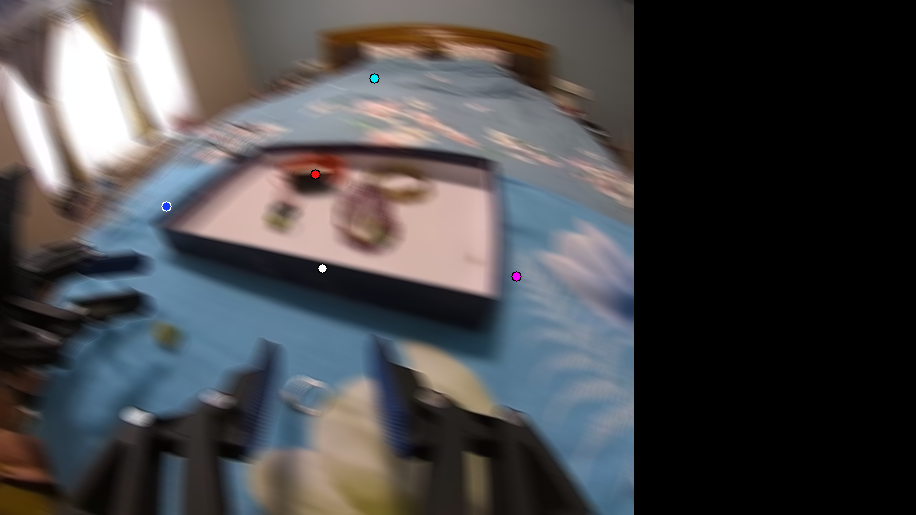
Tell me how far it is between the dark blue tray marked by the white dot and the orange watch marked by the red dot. approximately 141 millimeters
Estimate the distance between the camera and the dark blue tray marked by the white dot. approximately 163 millimeters
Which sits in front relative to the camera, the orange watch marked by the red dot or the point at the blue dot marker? the orange watch marked by the red dot
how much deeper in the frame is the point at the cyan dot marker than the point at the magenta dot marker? approximately 1158 millimeters
